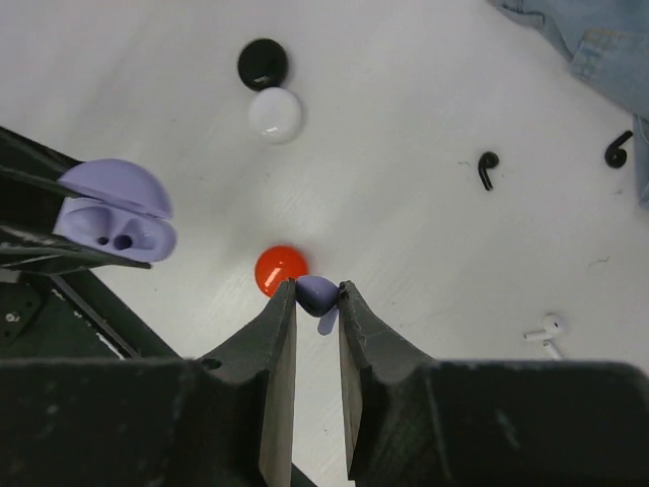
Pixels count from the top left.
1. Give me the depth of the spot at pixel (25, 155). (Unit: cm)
about 17.5 cm
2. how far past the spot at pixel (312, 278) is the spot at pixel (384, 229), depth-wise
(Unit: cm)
about 21.1 cm
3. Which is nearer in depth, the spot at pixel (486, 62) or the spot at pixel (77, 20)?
the spot at pixel (486, 62)
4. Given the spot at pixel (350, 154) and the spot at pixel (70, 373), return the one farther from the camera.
the spot at pixel (350, 154)
